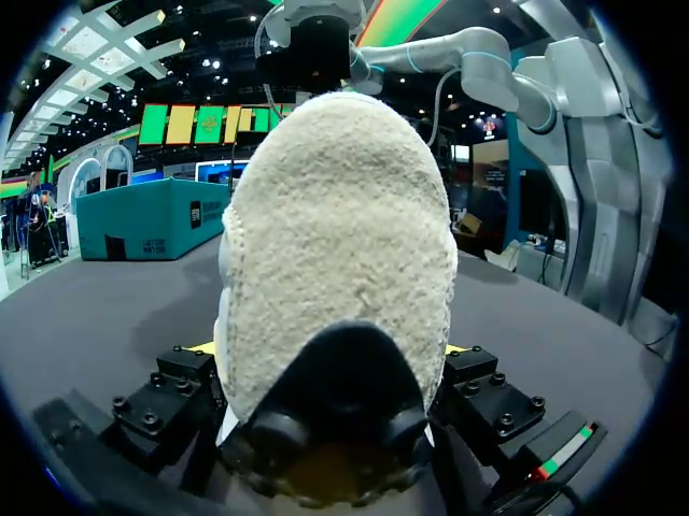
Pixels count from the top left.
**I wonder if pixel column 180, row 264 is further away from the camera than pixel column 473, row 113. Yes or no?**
no

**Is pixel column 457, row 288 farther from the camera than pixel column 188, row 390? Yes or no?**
yes

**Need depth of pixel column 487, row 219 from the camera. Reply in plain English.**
In camera coordinates, pixel column 487, row 219 has a depth of 3559 mm.

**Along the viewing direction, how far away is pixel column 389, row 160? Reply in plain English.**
The depth of pixel column 389, row 160 is 56 mm.

